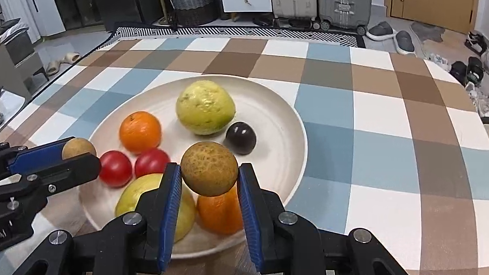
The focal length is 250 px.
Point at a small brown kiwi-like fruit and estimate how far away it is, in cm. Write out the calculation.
Location: (208, 168)
Edge pixels: (188, 148), (229, 189)
Span in the image = √((229 - 188)² + (189 - 148)²) = 58 px
Actual span ≈ 2.9 cm
Depth = focal length · actual span / span in the image = 250 · 2.9 / 58 = 12.5 cm
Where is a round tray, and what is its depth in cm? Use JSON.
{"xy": [278, 157], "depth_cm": 20.1}
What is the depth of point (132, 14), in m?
2.19
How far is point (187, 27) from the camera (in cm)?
195.6
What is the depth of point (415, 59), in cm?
28.3
